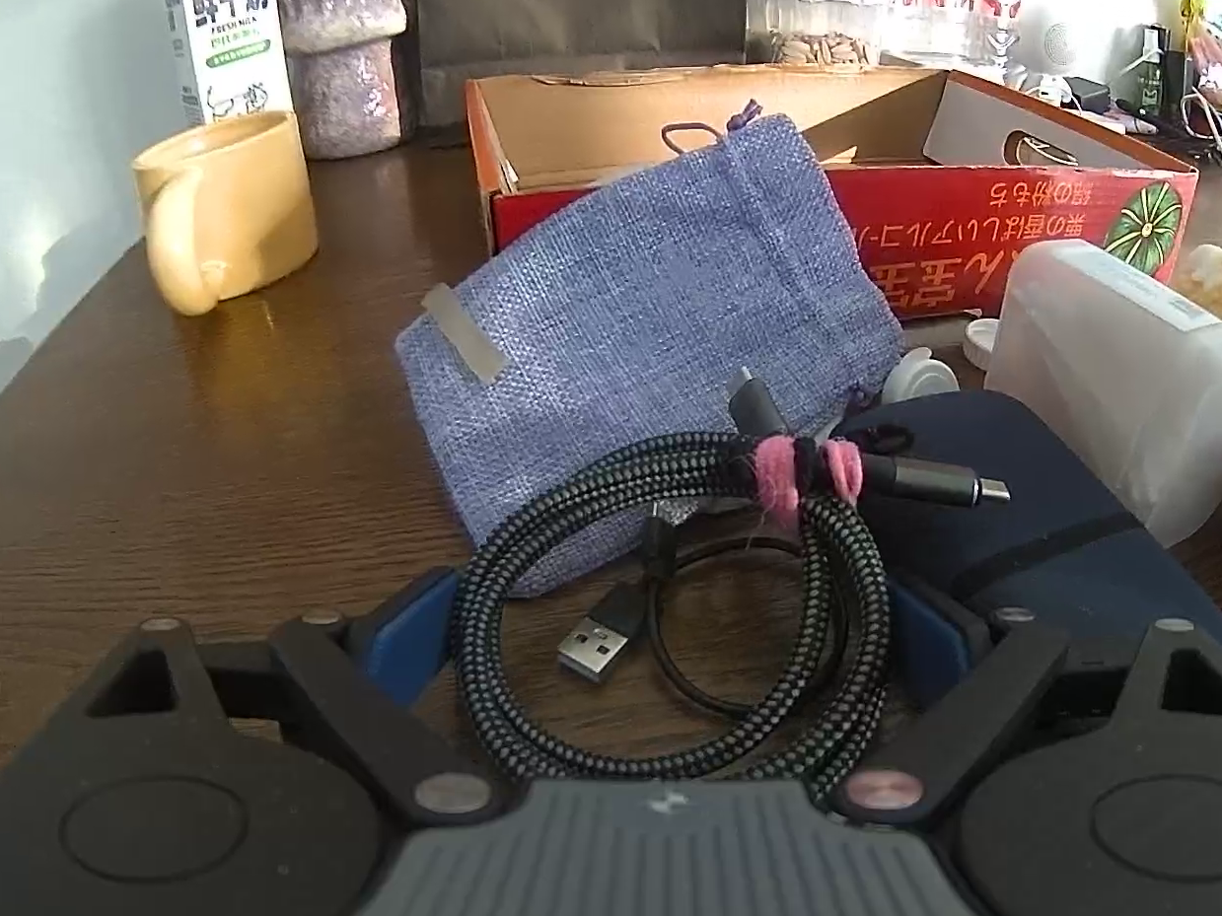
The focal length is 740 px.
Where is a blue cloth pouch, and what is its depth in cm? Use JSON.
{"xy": [635, 321], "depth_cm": 20.8}
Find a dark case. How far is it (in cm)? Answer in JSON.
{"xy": [1051, 517], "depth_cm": 15.7}
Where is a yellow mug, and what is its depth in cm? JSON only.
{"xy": [221, 223], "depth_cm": 29.7}
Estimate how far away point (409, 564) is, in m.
0.185
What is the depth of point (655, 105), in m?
0.421
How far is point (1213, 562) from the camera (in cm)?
17.3
